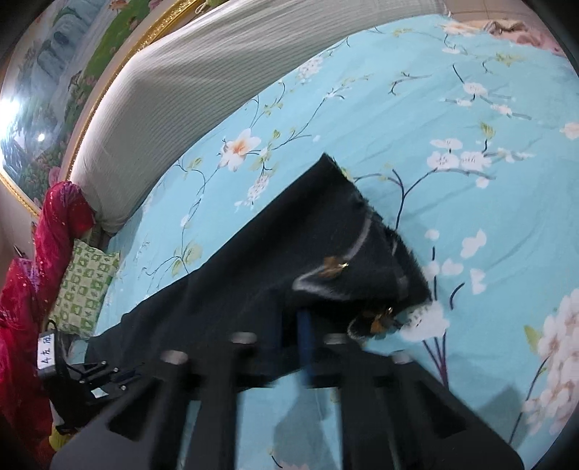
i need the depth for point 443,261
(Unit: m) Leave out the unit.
0.098
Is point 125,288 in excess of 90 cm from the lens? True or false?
False.
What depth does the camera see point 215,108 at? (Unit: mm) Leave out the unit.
469
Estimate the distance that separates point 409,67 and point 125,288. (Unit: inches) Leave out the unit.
29.3
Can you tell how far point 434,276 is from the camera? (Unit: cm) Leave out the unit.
9.8
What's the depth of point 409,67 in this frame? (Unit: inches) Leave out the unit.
8.4
